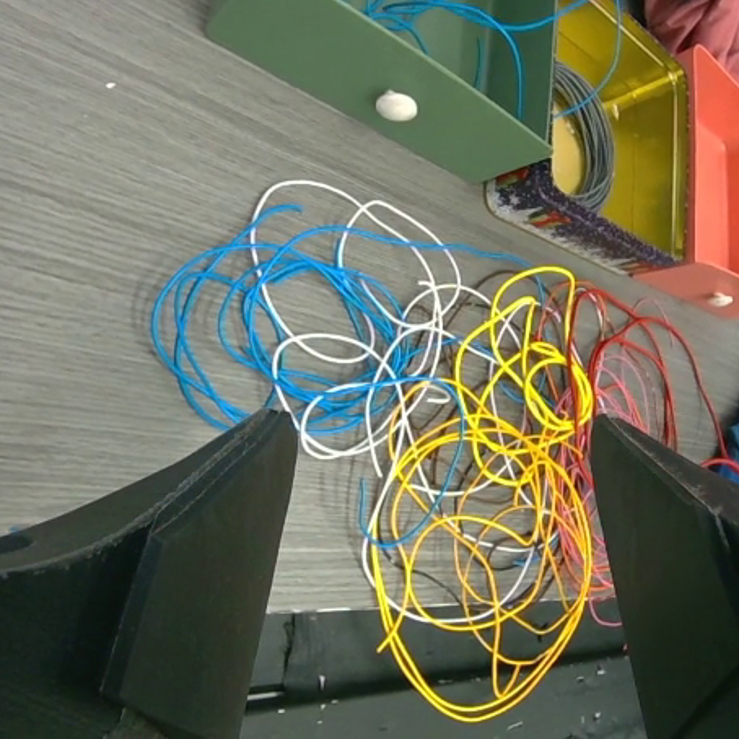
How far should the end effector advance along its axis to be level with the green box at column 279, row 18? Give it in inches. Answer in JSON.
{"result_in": 8.3}
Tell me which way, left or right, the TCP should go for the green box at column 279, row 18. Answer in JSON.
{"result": "left"}
